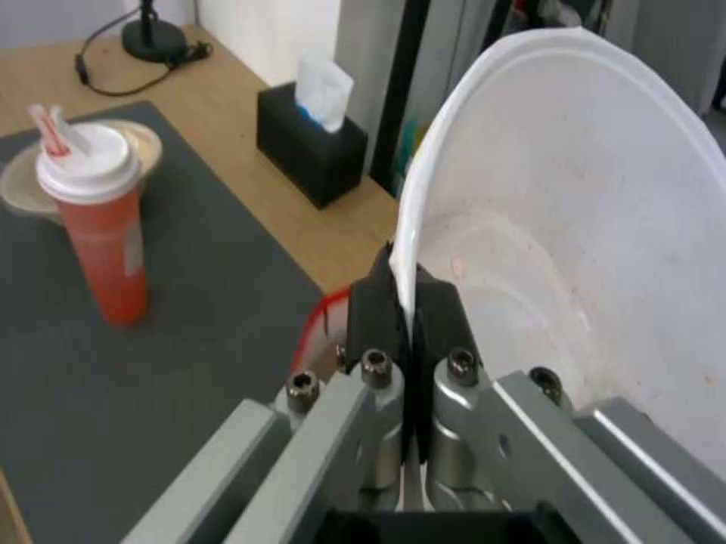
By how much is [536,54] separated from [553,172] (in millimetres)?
56

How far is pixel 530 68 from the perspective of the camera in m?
0.153

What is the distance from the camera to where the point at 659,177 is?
17.2cm

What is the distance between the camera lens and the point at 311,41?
2.666ft

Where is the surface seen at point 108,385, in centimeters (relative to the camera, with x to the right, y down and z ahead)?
(-31.6, 10.5, 44.9)

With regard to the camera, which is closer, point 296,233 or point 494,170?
point 494,170

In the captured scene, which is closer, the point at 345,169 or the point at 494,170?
the point at 494,170

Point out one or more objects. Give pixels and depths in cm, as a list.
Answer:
- wide white bowl (575,234): 20.0 cm
- red drink cup (98,227): 38.9 cm

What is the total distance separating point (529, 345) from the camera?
19.8 centimetres

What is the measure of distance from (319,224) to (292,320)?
18.8 cm

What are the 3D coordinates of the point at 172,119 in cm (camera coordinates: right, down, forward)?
(-40.4, -24.3, 77.0)

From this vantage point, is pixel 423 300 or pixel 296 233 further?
pixel 296 233

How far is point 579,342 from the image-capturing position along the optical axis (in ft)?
0.670

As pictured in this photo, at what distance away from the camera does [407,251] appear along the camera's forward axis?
11.4cm

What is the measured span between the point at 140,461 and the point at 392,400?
1.447 ft

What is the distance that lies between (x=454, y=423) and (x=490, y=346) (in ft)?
0.374

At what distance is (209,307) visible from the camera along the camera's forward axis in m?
0.542

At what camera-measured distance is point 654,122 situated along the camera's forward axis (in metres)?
0.164
